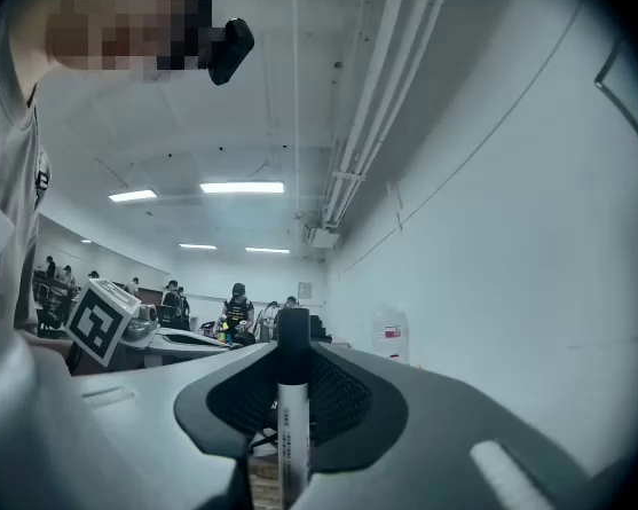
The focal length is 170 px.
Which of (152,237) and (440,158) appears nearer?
(440,158)

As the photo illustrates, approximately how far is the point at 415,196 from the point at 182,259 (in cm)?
639.7

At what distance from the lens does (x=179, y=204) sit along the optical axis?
3255 millimetres

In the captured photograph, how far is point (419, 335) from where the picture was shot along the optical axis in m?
1.269

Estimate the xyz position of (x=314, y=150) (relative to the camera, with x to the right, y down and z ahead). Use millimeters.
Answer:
(-44, -1611, 2463)

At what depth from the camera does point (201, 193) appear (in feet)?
10.081

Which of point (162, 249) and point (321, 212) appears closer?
point (321, 212)

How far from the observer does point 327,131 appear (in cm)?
215.2

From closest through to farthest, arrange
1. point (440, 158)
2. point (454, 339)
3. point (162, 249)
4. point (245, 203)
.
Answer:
point (454, 339) → point (440, 158) → point (245, 203) → point (162, 249)

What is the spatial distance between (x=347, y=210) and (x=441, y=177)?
2.530 m

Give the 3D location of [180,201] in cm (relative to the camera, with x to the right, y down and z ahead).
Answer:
(-313.6, -127.2, 316.3)

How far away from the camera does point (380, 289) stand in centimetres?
204.4

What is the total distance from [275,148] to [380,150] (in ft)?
5.039

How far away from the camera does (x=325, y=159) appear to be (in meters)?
2.639

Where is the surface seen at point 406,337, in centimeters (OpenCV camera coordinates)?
(80.5, 73.9, 142.3)

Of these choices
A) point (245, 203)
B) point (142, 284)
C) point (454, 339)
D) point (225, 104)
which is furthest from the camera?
point (142, 284)

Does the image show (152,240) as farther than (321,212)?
Yes

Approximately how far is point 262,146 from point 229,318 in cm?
259.8

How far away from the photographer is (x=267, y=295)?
16.509 feet

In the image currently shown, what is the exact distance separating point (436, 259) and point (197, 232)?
5.589m

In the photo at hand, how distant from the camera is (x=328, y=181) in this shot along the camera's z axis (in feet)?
8.874

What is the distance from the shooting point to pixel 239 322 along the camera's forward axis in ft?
7.060

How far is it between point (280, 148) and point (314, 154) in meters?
0.542
